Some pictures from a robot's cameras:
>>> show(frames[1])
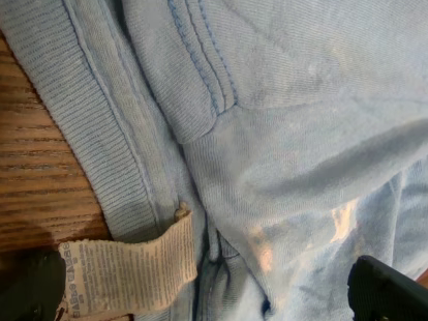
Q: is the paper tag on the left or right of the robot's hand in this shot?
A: left
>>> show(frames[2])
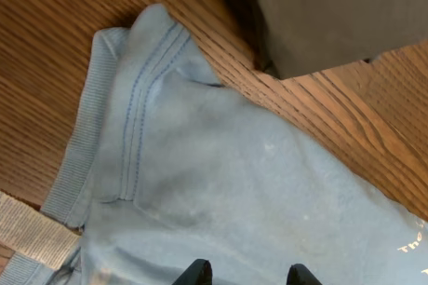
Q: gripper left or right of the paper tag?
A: right
